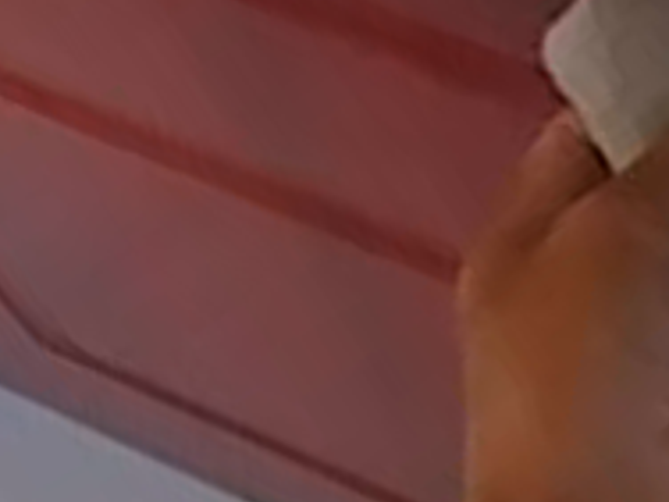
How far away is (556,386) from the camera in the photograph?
408mm

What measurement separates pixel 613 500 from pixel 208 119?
365 millimetres

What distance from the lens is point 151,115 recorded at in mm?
776

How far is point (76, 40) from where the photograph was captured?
748 mm

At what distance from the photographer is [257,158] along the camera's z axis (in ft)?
2.464

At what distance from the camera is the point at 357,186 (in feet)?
2.411

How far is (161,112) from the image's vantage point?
76.7 centimetres

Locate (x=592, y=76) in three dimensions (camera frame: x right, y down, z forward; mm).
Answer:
(57, -38, 471)

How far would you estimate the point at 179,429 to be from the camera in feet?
4.221

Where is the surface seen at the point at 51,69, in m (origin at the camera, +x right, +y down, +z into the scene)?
(-0.105, -0.067, 0.790)

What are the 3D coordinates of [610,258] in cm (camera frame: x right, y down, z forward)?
(5.5, 0.1, 42.3)

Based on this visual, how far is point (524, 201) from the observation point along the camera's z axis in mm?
482

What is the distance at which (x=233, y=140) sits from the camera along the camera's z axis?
0.752 meters
